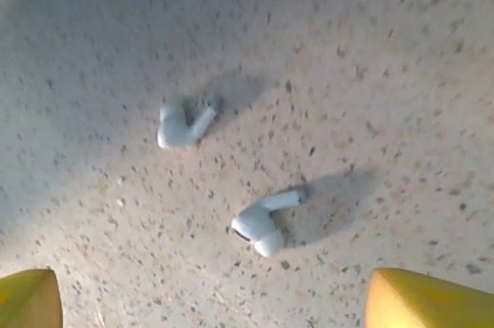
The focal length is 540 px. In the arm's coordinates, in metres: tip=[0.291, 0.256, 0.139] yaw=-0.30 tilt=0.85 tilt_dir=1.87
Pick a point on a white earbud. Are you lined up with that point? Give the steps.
White earbud: at (177, 134)
Spot straight below the gripper: (398, 250)
Offset right in the picture: about -0.093 m
Offset up in the picture: about 0.051 m
Picture right, in the arm's axes = (cos(yaw), sin(yaw)) = (cos(-0.30), sin(-0.30)) = (0.955, -0.296)
Picture up, in the arm's axes = (-sin(yaw), cos(yaw)) = (0.296, 0.955)
Move = offset right * picture right + offset up * picture up = -0.093 * (0.955, -0.296) + 0.051 * (0.296, 0.955) = (-0.074, 0.076) m
Target = tip + move = (0.291, 0.256) + (-0.074, 0.076) = (0.217, 0.332) m
Length of the move = sqrt((-0.074)^2 + 0.076^2) = 0.106 m
Lined up (within 0.02 m)? 0.106 >= 0.02, so no
